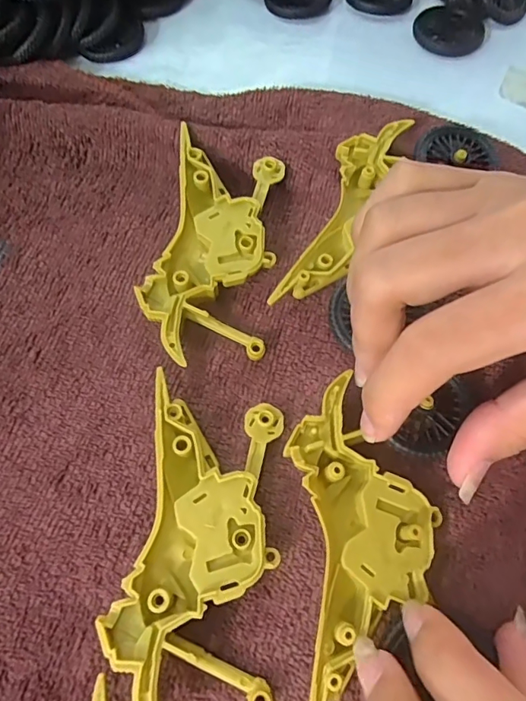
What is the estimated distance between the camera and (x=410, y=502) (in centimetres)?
16.4

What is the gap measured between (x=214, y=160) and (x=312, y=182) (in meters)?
0.05

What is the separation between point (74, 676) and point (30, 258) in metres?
0.16

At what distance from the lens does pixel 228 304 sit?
0.20m

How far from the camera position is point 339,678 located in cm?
13.9

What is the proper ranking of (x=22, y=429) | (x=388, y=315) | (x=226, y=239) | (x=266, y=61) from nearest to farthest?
(x=388, y=315)
(x=22, y=429)
(x=226, y=239)
(x=266, y=61)

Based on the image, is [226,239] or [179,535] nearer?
[179,535]

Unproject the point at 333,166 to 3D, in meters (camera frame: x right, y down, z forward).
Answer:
(0.032, -0.085, 0.223)

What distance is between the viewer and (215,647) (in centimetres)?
15.1

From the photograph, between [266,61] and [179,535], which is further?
[266,61]

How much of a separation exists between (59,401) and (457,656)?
0.15 meters

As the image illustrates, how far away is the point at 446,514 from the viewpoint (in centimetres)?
16.8

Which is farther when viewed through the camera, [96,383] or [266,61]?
[266,61]

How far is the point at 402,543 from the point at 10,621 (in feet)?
0.42

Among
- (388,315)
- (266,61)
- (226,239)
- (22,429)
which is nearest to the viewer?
(388,315)

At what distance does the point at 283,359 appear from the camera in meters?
0.19

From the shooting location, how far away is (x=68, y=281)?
0.20 m

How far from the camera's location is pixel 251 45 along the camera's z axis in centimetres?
27.3

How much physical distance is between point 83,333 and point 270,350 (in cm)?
7.5

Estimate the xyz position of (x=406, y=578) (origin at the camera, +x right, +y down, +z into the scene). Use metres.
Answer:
(0.046, 0.072, 0.154)

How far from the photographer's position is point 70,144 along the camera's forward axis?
23.1cm

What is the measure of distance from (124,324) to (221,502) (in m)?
0.08

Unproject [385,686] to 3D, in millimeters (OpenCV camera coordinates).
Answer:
(31, 85, 123)
